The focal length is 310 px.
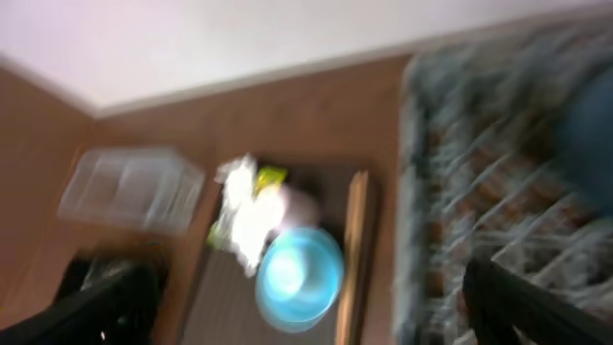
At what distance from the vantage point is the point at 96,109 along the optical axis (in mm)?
983

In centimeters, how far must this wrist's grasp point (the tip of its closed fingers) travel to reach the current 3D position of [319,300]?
31.8

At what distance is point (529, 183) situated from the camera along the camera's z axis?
1.170 ft

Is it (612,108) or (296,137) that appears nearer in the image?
(612,108)

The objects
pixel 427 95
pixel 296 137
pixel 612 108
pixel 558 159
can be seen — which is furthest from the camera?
pixel 296 137

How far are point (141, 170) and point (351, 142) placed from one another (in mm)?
471

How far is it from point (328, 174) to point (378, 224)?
11.6cm

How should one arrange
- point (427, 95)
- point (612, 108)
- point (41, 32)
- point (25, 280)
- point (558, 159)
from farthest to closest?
point (25, 280)
point (41, 32)
point (427, 95)
point (558, 159)
point (612, 108)

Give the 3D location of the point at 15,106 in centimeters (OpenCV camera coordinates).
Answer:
(-76.6, -17.1, 81.9)

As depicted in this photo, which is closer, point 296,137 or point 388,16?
point 388,16

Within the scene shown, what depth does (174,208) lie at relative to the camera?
1.846 ft

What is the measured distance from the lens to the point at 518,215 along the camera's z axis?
13.71 inches

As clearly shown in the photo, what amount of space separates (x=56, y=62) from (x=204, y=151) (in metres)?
0.483

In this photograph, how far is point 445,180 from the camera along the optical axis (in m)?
0.401

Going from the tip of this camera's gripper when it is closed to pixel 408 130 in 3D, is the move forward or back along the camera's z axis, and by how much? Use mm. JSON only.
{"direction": "forward", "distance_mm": 266}

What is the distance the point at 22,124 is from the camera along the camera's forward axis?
83.1cm

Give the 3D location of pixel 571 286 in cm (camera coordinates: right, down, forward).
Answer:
(26.6, 11.4, 30.6)

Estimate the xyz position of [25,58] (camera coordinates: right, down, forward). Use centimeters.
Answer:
(-71.2, -28.7, 78.9)

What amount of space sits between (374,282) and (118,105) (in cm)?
90.9

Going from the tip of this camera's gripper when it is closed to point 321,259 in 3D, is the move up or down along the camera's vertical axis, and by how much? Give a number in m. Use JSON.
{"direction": "down", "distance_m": 0.079}

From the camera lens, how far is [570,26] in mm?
329

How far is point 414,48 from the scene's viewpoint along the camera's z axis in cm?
52.1

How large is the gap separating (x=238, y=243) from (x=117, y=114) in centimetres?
69.2

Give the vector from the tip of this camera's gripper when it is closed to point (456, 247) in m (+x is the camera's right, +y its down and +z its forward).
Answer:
(0.180, 0.055, 0.270)

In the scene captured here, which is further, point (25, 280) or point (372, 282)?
point (25, 280)

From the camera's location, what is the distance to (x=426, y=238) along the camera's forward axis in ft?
1.248

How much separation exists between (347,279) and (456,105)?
27.7cm
